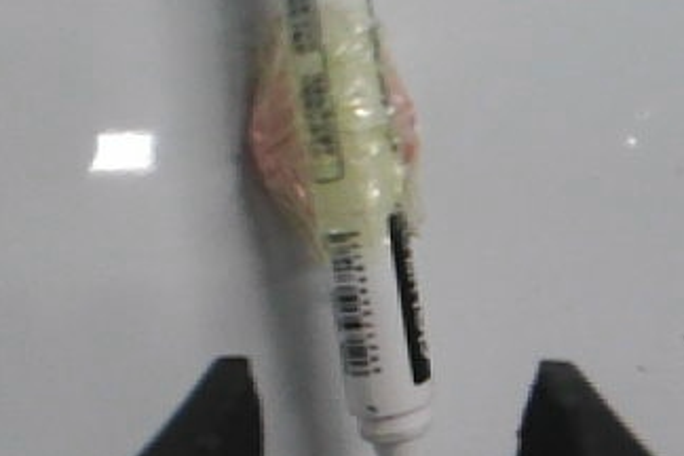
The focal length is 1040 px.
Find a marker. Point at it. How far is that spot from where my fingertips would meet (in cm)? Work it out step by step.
Where the fingertips would meet: pixel (394, 432), depth ≈ 11.6 cm
Marker: pixel (334, 157), depth ≈ 16.7 cm
Ahead = object depth − fingertip depth = 16.7 − 11.6 = 5.1 cm
Right of the fingertips ≈ -1.0 cm
Down from the fingertips ≈ -3.0 cm
Distance = √(ahead² + right² + down²) = √(5.1² + (-1.0)² + (-3.0)²) = 6.0 cm
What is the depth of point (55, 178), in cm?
17.7
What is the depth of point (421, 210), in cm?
19.9
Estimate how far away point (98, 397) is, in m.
0.182
